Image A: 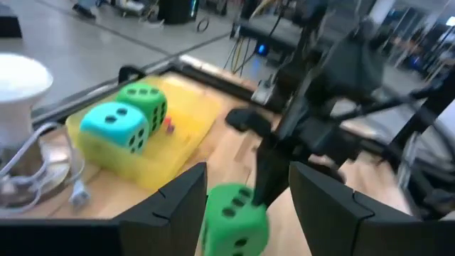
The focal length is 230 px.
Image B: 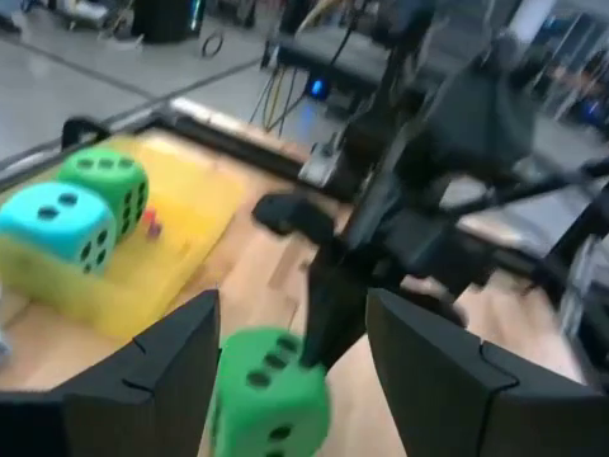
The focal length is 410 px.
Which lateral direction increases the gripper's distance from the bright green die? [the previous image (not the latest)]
Right.
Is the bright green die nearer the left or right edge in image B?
Left.
